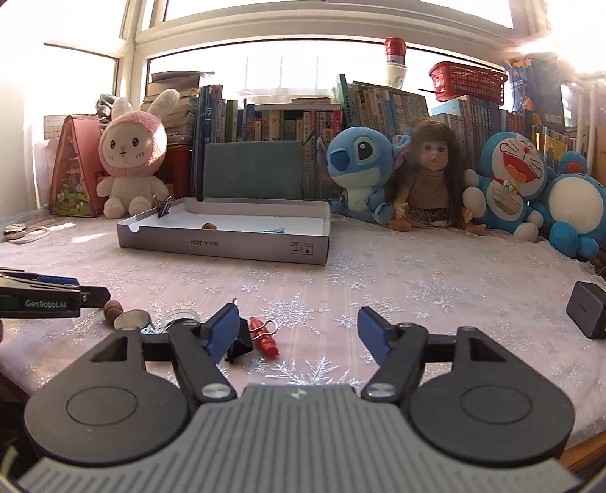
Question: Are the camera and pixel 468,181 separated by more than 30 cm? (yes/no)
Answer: Yes

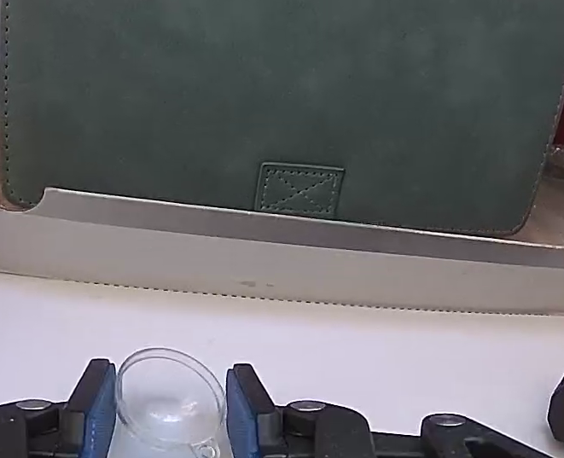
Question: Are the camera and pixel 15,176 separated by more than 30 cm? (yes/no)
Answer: No

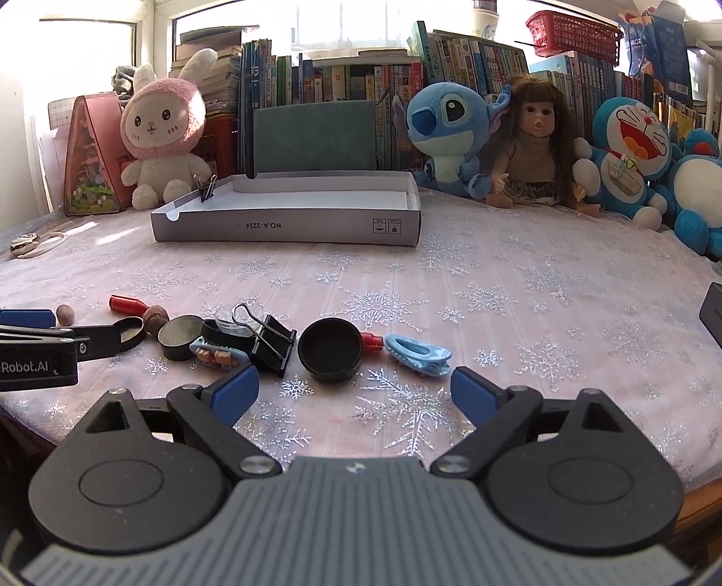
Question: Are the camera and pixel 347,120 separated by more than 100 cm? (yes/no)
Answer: No

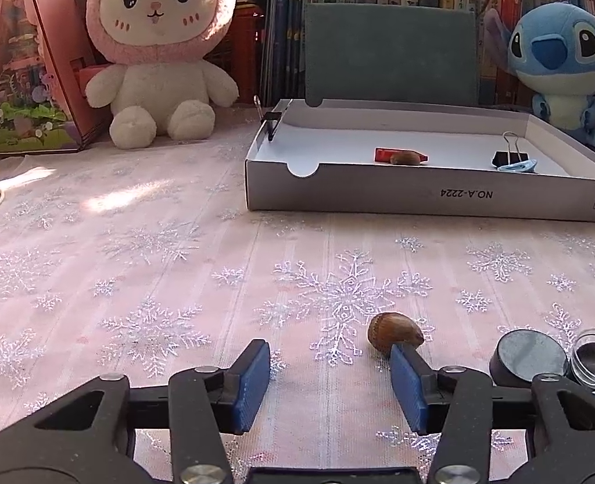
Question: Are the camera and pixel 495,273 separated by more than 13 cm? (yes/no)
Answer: Yes

